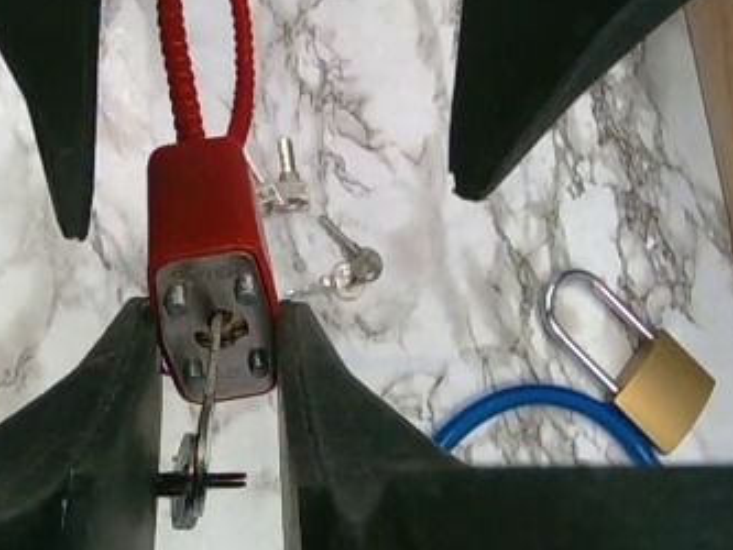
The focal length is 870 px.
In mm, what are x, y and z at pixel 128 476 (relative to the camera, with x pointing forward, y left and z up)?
(103, 28, -24)

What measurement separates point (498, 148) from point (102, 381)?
0.117m

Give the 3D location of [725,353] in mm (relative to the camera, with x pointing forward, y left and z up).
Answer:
(560, -217, -46)

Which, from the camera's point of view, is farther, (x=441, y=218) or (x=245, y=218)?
(x=441, y=218)

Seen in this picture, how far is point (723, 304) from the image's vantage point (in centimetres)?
56.5

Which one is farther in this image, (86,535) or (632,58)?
(632,58)

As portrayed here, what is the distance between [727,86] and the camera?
0.581 m

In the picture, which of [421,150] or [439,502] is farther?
[421,150]

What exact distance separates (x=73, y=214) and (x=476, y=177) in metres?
0.093

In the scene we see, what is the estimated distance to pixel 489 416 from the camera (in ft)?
1.585

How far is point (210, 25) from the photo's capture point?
18.04 inches

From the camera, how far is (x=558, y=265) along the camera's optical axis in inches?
20.57

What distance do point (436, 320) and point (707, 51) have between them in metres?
0.270

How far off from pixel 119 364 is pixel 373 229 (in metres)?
0.375

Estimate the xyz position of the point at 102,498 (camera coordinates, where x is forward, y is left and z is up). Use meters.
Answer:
(0.085, 0.026, -0.022)

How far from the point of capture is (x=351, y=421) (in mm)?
92

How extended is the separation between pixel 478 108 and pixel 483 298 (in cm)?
30.8

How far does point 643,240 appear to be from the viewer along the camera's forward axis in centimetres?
54.9

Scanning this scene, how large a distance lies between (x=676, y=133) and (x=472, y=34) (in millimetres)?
416

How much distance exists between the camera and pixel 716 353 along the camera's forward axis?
55.7 cm

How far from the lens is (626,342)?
0.533 metres

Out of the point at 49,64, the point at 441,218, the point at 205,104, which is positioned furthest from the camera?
the point at 441,218

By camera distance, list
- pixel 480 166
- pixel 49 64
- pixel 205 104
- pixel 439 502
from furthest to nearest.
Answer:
pixel 205 104 → pixel 480 166 → pixel 49 64 → pixel 439 502
